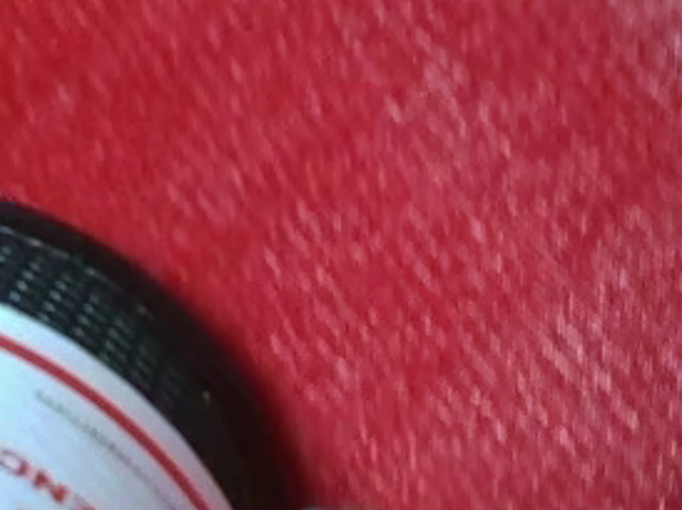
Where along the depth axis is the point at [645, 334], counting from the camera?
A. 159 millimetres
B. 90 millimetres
A. 159 millimetres
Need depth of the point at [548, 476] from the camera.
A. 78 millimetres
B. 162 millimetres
B. 162 millimetres
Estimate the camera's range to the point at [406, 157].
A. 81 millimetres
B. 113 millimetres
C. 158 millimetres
C. 158 millimetres
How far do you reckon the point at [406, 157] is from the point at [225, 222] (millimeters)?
20 millimetres.
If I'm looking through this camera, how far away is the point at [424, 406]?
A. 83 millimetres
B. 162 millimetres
B. 162 millimetres
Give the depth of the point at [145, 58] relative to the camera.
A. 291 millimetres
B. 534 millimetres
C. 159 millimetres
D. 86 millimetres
C. 159 millimetres
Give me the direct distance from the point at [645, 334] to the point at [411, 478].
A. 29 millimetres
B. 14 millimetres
A. 29 millimetres
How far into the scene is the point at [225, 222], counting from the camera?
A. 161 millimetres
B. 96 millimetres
A. 161 millimetres
